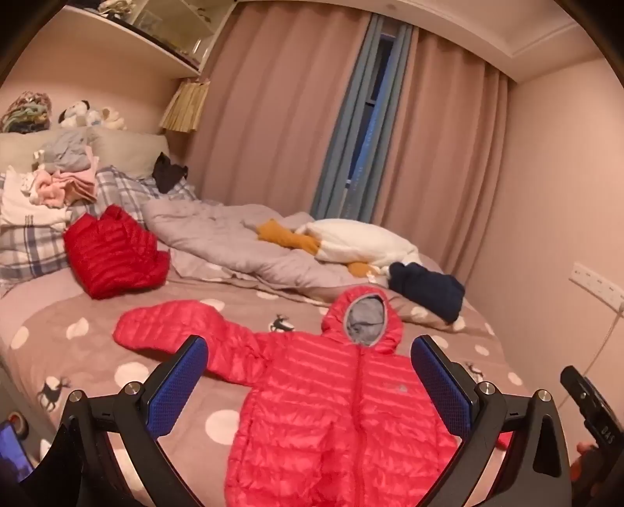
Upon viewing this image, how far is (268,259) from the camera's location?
2.764 feet

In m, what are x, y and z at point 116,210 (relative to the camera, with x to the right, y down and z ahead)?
(-0.658, -0.194, 0.597)

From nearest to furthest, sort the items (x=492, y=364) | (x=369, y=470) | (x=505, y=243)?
(x=369, y=470) → (x=492, y=364) → (x=505, y=243)

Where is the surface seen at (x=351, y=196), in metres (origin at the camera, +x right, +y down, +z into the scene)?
(0.266, -0.475, 1.548)

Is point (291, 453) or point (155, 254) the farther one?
point (155, 254)

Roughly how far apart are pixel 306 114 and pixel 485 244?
63.76 inches

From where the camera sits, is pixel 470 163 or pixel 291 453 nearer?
pixel 291 453

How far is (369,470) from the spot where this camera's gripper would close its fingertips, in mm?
276

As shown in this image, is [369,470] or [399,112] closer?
[369,470]

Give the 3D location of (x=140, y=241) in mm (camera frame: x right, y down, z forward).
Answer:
(-541, -82, 620)

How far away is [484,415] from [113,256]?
775mm

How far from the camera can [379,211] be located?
1.52 metres

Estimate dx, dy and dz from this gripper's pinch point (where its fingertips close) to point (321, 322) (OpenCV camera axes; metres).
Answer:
(0.029, 0.126, 0.563)

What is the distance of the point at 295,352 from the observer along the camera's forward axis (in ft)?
1.64

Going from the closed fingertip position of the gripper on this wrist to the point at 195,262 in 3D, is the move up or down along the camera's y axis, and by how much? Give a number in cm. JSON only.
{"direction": "up", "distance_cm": 5.5}

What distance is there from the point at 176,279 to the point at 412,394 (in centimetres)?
73.0

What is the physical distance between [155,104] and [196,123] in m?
0.44

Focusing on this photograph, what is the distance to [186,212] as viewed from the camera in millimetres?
1043

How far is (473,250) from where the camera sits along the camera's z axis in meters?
1.54

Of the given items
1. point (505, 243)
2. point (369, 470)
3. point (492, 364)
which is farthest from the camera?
point (505, 243)

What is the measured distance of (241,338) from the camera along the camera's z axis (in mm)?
482

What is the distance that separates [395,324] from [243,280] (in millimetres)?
509

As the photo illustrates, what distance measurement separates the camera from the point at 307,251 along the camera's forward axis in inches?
38.40

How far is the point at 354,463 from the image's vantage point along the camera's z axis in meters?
0.24

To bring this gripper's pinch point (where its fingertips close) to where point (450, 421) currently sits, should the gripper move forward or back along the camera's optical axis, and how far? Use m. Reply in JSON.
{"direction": "back", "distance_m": 0.065}

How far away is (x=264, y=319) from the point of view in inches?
25.00

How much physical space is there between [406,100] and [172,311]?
1739 millimetres
